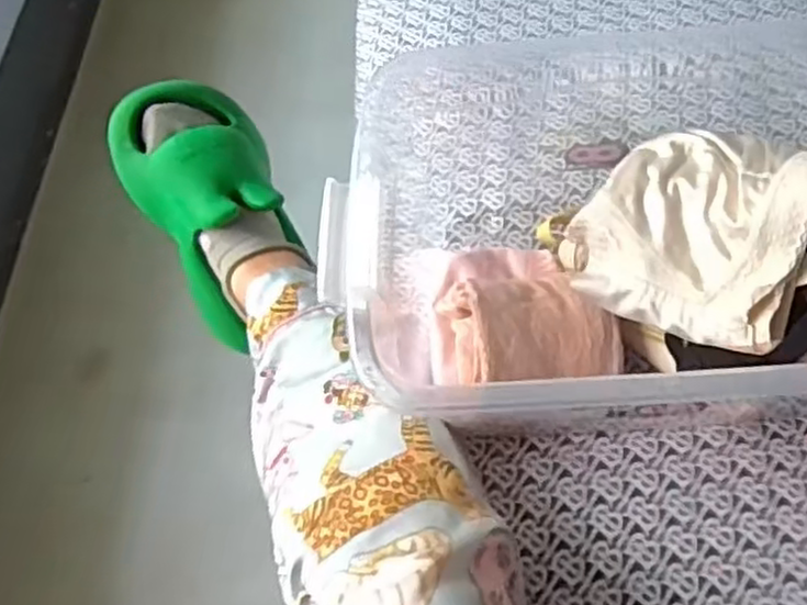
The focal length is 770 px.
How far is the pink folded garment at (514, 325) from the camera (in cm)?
55.1
